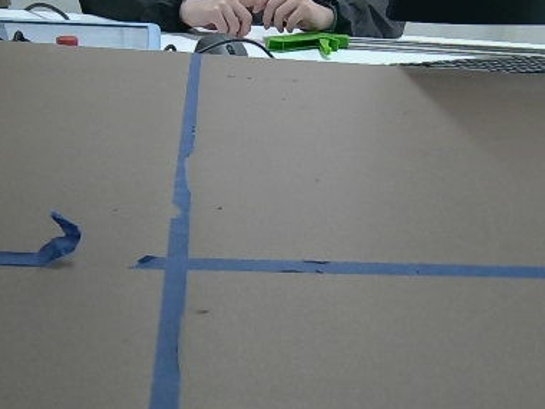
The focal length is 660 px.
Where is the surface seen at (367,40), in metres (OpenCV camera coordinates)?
(0.178, -0.306, 1.240)

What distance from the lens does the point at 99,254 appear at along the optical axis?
0.308m

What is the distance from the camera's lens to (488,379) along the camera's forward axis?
25.3 cm

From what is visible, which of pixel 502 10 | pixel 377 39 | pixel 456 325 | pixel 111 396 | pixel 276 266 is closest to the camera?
pixel 111 396

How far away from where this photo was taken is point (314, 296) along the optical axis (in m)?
0.293

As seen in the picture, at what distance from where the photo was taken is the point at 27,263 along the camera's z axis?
11.66 inches

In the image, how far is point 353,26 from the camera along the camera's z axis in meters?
1.236

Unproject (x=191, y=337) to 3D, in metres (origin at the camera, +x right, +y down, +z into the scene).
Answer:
(-0.032, 0.052, 0.259)

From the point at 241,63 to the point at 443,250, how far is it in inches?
14.17

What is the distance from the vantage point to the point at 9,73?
54.9 cm

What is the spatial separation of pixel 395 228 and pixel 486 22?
510 millimetres

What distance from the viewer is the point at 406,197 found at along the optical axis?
0.396m

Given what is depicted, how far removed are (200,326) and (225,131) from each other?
0.228 metres

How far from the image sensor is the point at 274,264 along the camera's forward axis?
313mm

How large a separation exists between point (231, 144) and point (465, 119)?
0.687 feet

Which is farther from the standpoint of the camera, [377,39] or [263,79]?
[377,39]

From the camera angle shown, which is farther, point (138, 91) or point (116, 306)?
point (138, 91)

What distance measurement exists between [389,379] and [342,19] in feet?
3.511

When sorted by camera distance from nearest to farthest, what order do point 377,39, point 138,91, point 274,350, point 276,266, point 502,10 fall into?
point 274,350
point 276,266
point 138,91
point 502,10
point 377,39

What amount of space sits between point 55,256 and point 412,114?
1.112 ft

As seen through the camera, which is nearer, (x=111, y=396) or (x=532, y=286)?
(x=111, y=396)

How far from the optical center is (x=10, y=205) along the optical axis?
344mm

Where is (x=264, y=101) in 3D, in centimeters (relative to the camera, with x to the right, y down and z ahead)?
(-0.6, -8.5, 54.5)
